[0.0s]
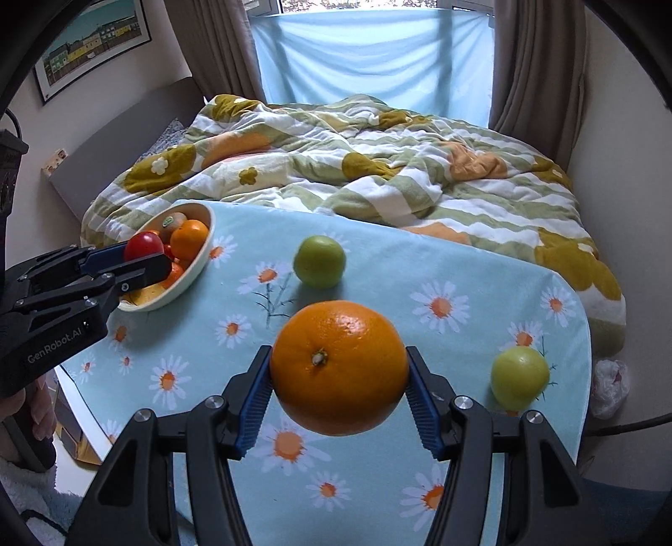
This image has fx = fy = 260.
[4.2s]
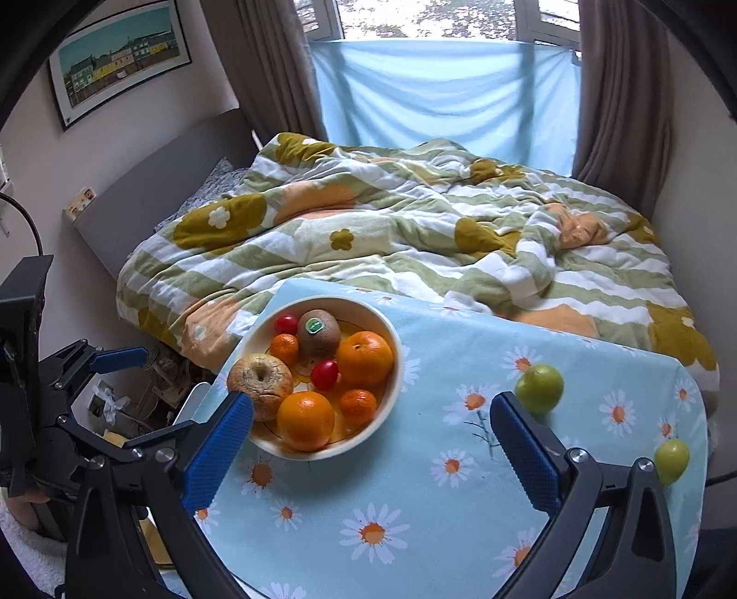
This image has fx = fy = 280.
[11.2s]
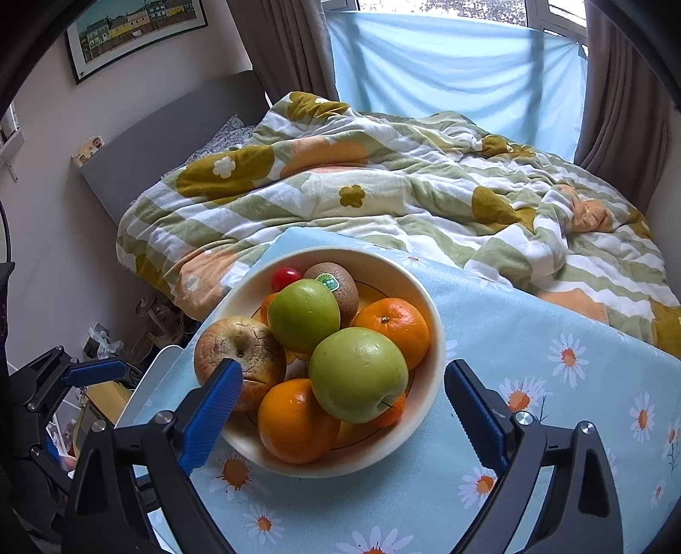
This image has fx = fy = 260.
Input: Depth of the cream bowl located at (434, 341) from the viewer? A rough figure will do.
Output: About 7 inches.
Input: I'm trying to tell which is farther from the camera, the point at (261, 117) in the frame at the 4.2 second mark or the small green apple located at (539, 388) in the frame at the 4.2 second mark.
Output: That's the point at (261, 117) in the frame at the 4.2 second mark.
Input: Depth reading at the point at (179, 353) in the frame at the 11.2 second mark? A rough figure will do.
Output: Its depth is about 9 inches.
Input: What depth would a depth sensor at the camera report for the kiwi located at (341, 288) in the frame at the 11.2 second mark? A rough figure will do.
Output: Roughly 8 inches from the viewpoint.
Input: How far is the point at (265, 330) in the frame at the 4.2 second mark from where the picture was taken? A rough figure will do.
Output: About 14 inches.
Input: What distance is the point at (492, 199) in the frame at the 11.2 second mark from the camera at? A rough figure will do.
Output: Roughly 20 inches from the viewpoint.
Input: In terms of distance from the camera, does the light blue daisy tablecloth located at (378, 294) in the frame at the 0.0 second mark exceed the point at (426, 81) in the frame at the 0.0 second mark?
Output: No.
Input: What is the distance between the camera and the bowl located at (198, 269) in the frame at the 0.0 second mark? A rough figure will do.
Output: That's 11 inches.
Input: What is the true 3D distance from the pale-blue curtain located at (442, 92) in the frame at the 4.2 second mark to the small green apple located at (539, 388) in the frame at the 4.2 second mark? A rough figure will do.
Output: About 55 inches.
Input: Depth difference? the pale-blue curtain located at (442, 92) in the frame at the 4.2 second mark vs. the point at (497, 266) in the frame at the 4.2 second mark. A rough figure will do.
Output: 19 inches more distance.
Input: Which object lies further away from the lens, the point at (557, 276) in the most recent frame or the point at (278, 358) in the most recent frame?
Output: The point at (557, 276) in the most recent frame, by depth.
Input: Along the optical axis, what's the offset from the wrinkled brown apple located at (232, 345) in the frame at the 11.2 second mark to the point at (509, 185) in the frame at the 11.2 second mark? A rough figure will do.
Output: 18 inches farther.
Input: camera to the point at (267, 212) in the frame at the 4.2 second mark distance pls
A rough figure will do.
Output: Around 32 inches.
